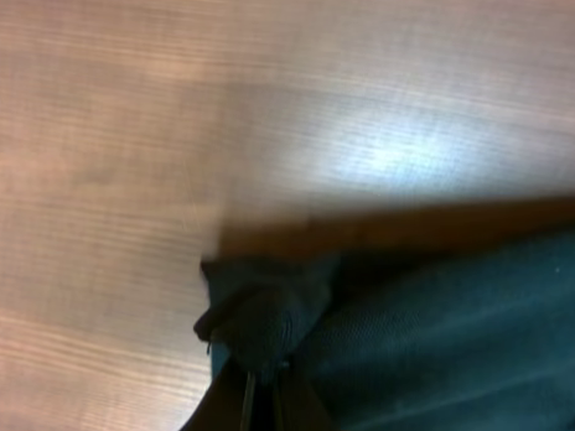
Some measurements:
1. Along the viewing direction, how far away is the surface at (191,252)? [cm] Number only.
28.7
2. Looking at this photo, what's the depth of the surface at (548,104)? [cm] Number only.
27.7
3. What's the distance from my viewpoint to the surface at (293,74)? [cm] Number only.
27.7
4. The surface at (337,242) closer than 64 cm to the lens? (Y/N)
Y
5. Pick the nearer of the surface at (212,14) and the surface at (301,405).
surface at (301,405)
